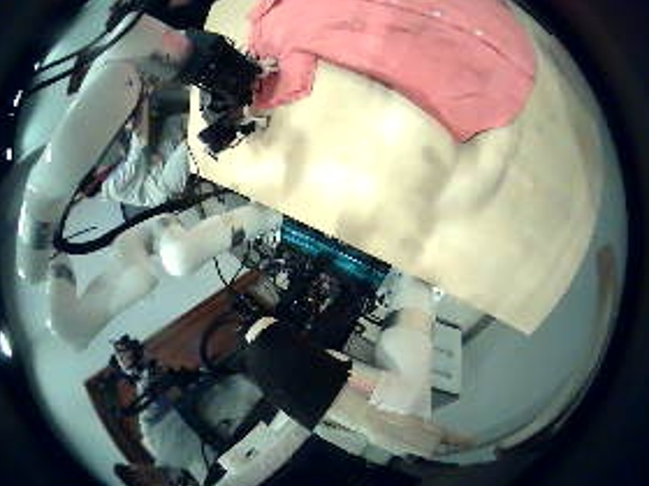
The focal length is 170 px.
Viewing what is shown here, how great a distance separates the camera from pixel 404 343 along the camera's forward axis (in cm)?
22.0

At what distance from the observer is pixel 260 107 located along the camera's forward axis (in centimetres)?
32.0

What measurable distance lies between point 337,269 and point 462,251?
0.307 m

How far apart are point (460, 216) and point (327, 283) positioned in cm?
46.0

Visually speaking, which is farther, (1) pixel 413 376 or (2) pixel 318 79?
(2) pixel 318 79

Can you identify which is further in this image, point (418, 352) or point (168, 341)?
point (168, 341)

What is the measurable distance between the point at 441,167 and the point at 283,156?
31.4cm

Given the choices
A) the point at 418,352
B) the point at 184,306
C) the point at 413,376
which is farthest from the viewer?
the point at 184,306

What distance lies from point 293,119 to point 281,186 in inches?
6.15

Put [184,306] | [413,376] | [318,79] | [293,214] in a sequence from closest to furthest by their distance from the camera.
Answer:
1. [413,376]
2. [318,79]
3. [293,214]
4. [184,306]

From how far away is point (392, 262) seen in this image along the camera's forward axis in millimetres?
344

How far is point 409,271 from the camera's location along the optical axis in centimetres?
33.5

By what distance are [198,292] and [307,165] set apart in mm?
1708

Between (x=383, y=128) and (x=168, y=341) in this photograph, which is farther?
(x=168, y=341)

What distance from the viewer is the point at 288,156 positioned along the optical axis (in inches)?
13.94

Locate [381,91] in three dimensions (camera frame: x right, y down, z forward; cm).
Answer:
(10.1, -24.7, 22.1)

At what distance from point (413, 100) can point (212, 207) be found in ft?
7.470

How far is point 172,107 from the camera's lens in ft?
3.266

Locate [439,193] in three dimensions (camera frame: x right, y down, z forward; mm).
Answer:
(190, -79, 254)

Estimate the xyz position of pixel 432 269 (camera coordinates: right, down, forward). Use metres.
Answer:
(0.208, 0.052, 0.310)

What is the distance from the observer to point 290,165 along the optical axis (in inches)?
14.22

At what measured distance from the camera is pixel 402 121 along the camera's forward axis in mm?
232

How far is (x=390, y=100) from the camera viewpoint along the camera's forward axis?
0.223 meters
